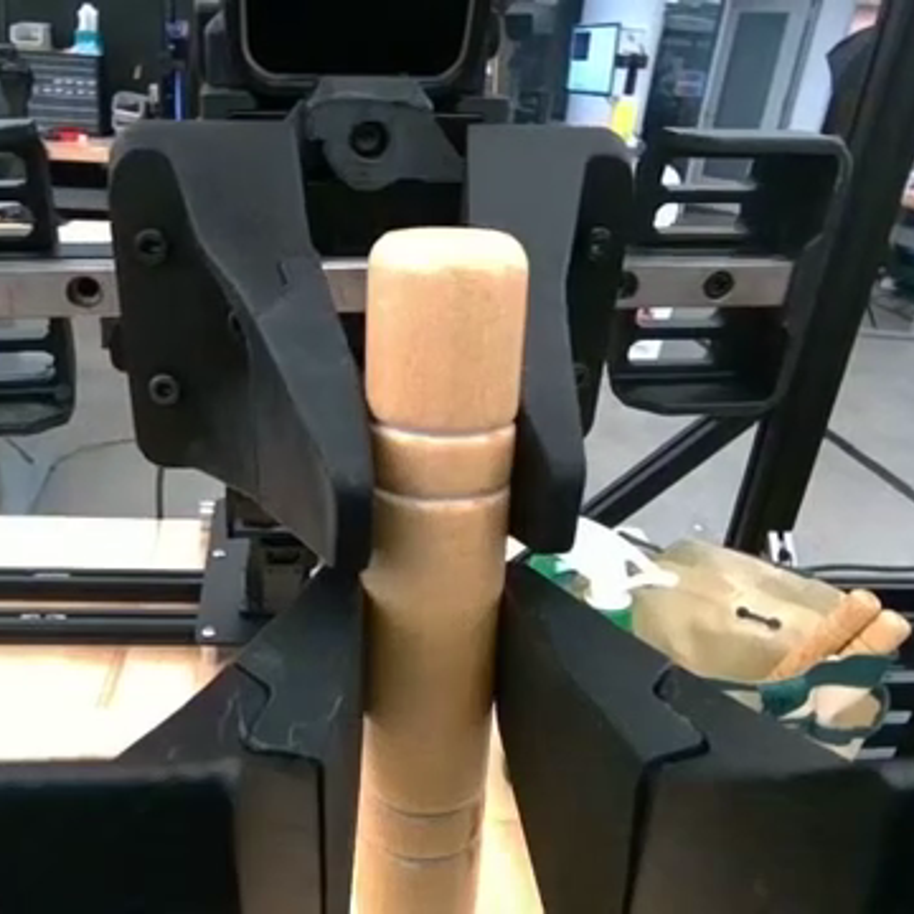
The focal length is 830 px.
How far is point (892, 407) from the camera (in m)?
3.65
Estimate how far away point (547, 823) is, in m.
0.08
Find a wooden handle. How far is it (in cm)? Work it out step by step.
Location: (430, 724)
Opposite edges: (367, 568), (504, 575)
Span in the image = √((504 − 367)² + (575 − 568)²) = 137 px
Physical span ≈ 1.6 cm
Distance = focal length × physical span / span in the image = 830 × 1.6 / 137 = 9.7 cm
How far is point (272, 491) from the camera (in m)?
0.11
